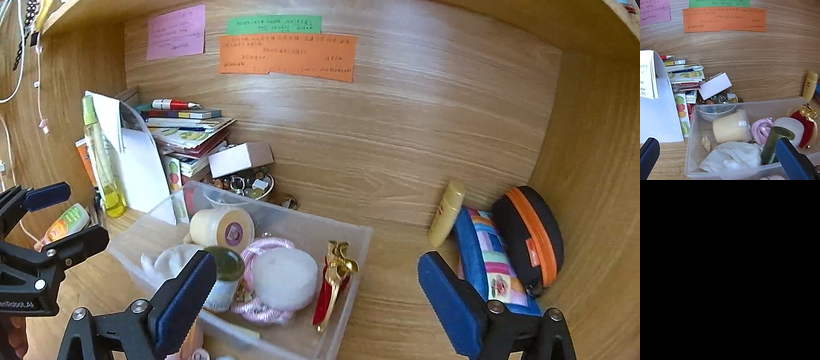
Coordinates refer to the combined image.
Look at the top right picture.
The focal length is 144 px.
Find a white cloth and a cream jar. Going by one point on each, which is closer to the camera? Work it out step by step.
White cloth: pixel (732, 155), depth ≈ 20.3 cm
Cream jar: pixel (731, 129), depth ≈ 26.1 cm
Compare the depths: 20.3 < 26.1
Closer to the camera: white cloth
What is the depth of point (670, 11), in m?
0.282
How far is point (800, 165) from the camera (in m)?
0.069
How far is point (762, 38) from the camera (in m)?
0.350
